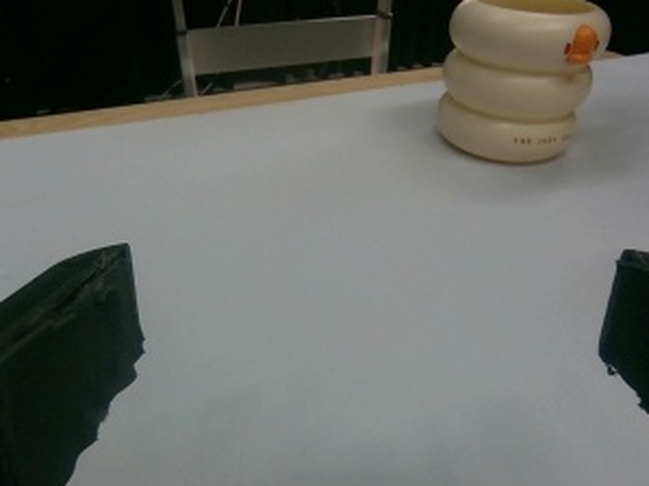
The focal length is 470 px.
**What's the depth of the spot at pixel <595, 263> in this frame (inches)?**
10 inches.

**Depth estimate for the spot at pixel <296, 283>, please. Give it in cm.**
23 centimetres.

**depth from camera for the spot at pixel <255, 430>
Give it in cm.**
17 centimetres.

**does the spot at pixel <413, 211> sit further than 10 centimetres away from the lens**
Yes.

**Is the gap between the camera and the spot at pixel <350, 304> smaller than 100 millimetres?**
No.

